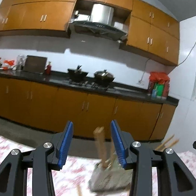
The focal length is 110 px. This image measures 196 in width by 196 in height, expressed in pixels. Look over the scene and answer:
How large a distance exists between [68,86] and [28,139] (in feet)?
2.950

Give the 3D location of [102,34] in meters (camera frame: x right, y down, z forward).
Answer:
(0.085, -1.029, 1.632)

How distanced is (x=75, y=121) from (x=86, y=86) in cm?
49.0

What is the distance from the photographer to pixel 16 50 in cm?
162.5

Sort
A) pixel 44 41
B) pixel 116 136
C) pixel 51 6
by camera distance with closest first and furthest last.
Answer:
pixel 116 136, pixel 51 6, pixel 44 41

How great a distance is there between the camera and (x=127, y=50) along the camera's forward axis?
6.047 feet

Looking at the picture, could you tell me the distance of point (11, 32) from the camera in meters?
1.328

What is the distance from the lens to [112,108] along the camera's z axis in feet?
4.984

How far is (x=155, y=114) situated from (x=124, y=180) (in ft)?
5.250

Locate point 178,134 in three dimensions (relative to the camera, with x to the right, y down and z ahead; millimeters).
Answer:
(1378, 631, 1498)

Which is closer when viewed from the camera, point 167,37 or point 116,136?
point 116,136

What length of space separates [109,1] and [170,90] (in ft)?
6.383

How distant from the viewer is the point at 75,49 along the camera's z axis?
5.914ft

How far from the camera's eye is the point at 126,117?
1580mm

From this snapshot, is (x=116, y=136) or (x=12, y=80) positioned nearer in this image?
(x=116, y=136)

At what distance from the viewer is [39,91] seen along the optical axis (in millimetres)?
1333

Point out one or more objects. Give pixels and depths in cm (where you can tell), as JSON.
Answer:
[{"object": "grey utensil holder", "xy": [110, 177], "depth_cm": 25.9}, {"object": "pink flowered tablecloth", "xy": [0, 151]}]

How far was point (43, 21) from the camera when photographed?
1270mm
